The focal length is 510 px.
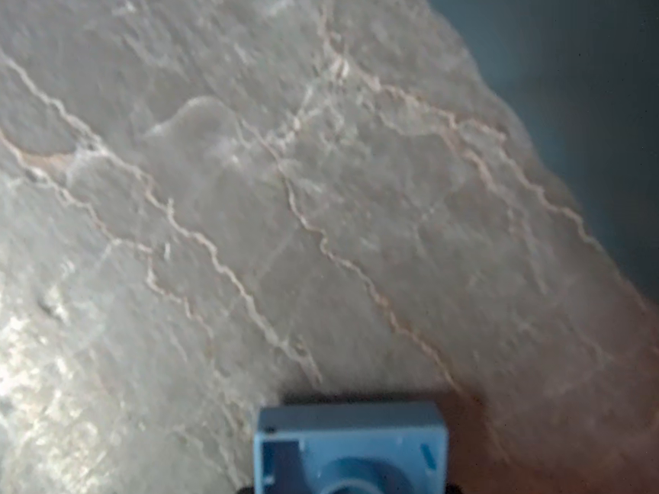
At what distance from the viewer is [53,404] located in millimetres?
94

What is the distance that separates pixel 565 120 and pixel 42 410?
10.4 cm

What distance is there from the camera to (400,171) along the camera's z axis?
3.61 inches

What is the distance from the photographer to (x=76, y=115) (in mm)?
87

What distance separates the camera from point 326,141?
0.090 m

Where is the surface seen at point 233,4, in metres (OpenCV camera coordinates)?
(-0.016, -0.038, 0.086)

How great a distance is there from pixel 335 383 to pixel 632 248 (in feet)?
0.199

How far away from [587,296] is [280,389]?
2.38 inches

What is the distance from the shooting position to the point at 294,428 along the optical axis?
85 mm

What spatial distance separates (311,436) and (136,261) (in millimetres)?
41

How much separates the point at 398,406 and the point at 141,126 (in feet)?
0.210

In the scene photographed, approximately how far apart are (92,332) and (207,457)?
0.030 meters

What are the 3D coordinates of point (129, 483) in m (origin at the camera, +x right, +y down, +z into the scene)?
(-0.037, 0.041, 0.097)

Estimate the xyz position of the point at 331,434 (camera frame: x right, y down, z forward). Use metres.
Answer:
(0.000, 0.028, 0.085)

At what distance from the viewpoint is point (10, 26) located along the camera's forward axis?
0.084m

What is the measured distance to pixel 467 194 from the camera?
9.3cm

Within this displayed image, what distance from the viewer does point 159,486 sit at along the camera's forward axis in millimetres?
97

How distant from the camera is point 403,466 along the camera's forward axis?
0.086 meters
